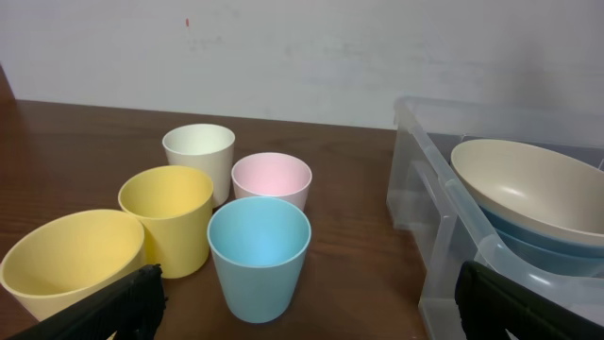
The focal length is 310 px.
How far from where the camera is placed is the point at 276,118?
61.2 cm

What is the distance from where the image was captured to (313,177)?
1.478 ft

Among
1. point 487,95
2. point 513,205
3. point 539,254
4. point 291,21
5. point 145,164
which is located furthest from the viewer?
point 487,95

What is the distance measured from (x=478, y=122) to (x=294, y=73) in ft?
1.055

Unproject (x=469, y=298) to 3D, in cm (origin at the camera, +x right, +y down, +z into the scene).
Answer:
(4.4, 3.4, 8.0)

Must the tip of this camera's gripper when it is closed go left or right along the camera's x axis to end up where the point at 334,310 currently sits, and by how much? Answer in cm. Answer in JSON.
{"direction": "right", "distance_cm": 2.8}

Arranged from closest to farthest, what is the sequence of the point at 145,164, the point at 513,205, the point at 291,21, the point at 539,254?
the point at 539,254 → the point at 513,205 → the point at 145,164 → the point at 291,21

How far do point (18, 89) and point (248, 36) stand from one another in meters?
0.472

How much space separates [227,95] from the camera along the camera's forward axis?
1.936 ft

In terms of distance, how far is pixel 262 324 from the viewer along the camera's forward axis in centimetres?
25.4

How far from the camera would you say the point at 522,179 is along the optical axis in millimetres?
384

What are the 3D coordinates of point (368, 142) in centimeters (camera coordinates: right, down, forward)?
(11.8, -5.3, 56.5)

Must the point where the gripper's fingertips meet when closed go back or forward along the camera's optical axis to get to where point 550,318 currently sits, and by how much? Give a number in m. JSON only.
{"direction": "back", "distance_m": 0.035}

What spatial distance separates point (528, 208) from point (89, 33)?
0.737 meters

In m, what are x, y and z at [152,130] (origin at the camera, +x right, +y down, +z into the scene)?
(-0.265, -0.070, 0.532)

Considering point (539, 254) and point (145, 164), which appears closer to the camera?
point (539, 254)

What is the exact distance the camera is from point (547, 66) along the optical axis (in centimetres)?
54.5

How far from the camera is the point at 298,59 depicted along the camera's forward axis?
1.809ft

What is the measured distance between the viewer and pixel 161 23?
20.71 inches

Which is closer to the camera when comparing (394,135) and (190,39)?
(190,39)

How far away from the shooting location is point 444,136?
1.243 ft

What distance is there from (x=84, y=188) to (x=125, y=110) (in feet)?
0.870

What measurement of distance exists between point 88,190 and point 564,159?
587 millimetres

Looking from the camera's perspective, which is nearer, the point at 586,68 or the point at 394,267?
the point at 394,267

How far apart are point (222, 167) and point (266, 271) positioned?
0.547ft

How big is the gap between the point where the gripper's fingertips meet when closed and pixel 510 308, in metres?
0.054

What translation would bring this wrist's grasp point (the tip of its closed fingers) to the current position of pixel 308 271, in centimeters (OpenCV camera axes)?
(0.5, 6.6, 20.9)
